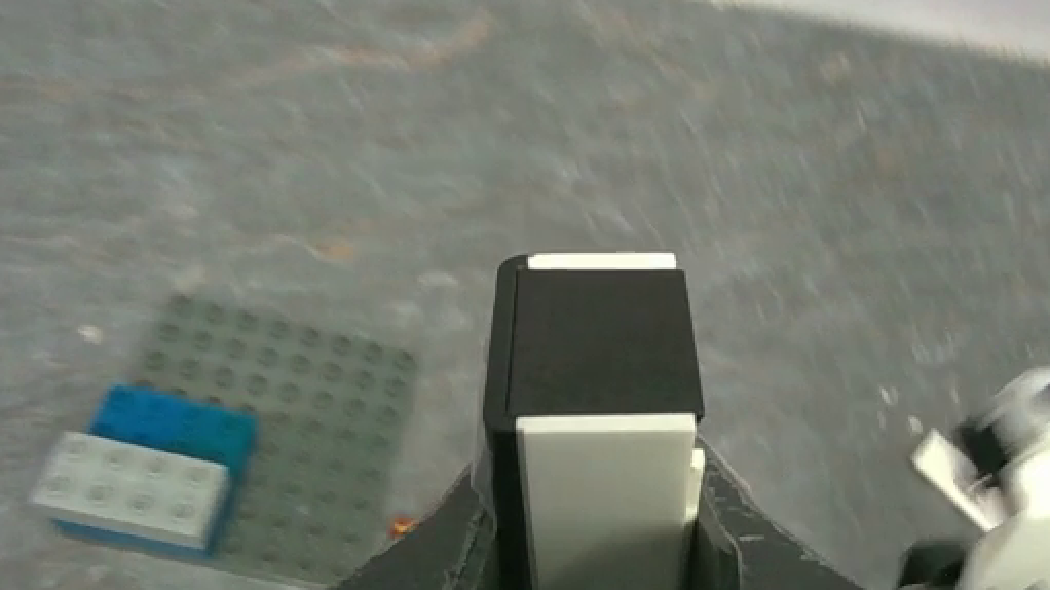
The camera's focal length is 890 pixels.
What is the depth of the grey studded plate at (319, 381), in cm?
44.2
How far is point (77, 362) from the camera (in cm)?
42.2
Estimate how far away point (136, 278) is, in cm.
45.0
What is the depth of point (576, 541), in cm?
10.7
